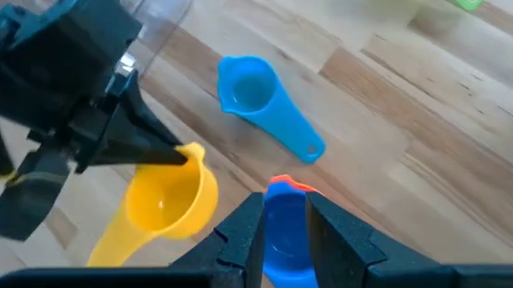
Operator: To drag a cursor across this photo from the blue cup seen at <254, 97> to the glossy round yellow cup seen at <170, 202>, which way would you move the mouse, right or left?
Robot: left
Operator: With a barrier placed midway between the glossy round yellow cup seen at <170, 202> and the blue cup seen at <254, 97>, which side of it in the image, right or left, would the arm reach to grab the glossy round yellow cup seen at <170, 202>?
Robot: left
